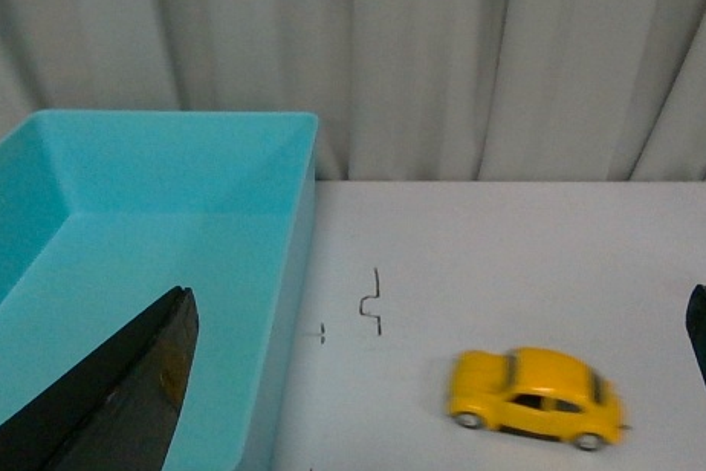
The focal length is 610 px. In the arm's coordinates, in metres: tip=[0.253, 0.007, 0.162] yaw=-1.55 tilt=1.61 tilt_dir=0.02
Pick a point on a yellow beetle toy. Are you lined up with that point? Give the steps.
Yellow beetle toy: at (535, 395)
Where the gripper would land, going straight down: below the image
Gap right in the image ≈ 0.088 m
Gap up in the image ≈ 0.172 m
Image right, in the arm's axes = (cos(yaw), sin(yaw)) = (cos(-1.55), sin(-1.55)) = (0.021, -1.000)
Image up, in the arm's axes = (-sin(yaw), cos(yaw)) = (1.000, 0.021)
Move = gap right × image right + gap up × image up = 0.088 × (0.021, -1.000) + 0.172 × (1.000, 0.021) = (0.174, -0.084) m
Goal = tip + move = (0.253, 0.007) + (0.174, -0.084) = (0.427, -0.077) m
Distance to move = √(0.174² + (-0.084)²) = 0.193 m
Lined up (within 0.02 m)? 0.193 ≥ 0.02, so no
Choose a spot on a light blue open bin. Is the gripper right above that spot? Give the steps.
Light blue open bin: at (291, 246)
Where the gripper would land, going straight down: below the image
Gap right in the image ≈ -0.060 m
Gap up in the image ≈ 0.234 m
Image right, in the arm's axes = (cos(yaw), sin(yaw)) = (cos(-1.55), sin(-1.55)) = (0.021, -1.000)
Image up, in the arm's axes = (-sin(yaw), cos(yaw)) = (1.000, 0.021)
Move = gap right × image right + gap up × image up = -0.060 × (0.021, -1.000) + 0.234 × (1.000, 0.021) = (0.233, 0.065) m
Goal = tip + move = (0.253, 0.007) + (0.233, 0.065) = (0.486, 0.072) m
Distance to move = √(0.233² + 0.065²) = 0.242 m
Lined up (within 0.02 m)? 0.242 ≥ 0.02, so no
